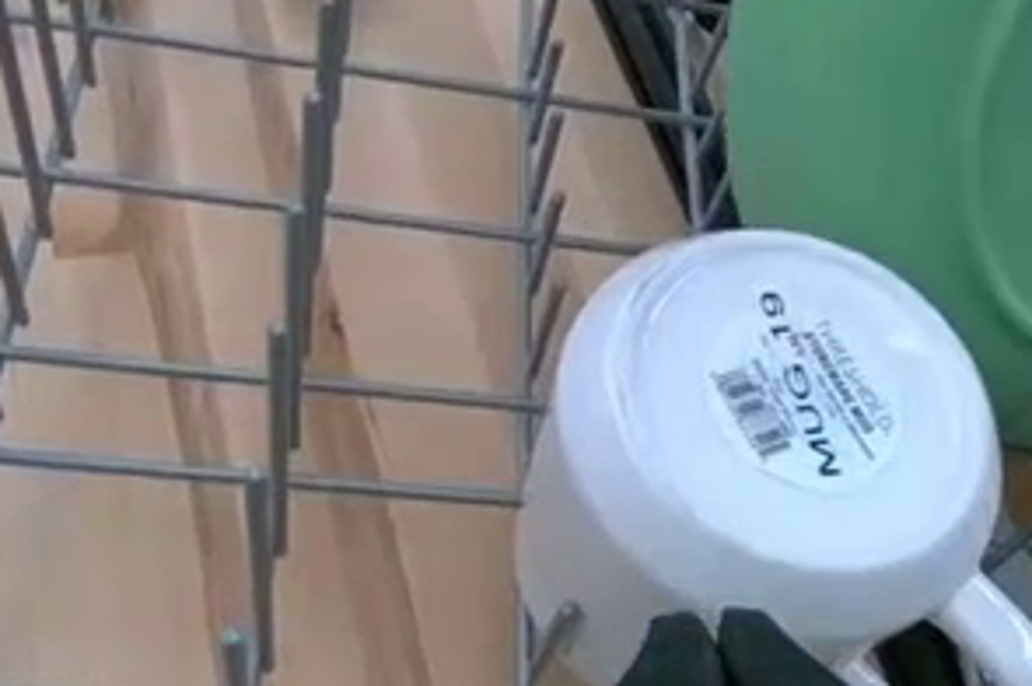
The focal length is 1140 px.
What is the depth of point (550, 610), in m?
0.285
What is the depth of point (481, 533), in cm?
35.8
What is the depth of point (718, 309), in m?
0.258
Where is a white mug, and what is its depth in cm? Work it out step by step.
Pixel: (764, 474)
Opposite edges: (544, 427), (992, 525)
Apparent size = sqrt((992 - 544)^2 + (525 - 427)^2) = 459 px
True size ≈ 9.9 cm
Depth = focal length * true size / apparent size = 1140 * 9.9 / 459 = 24.6 cm
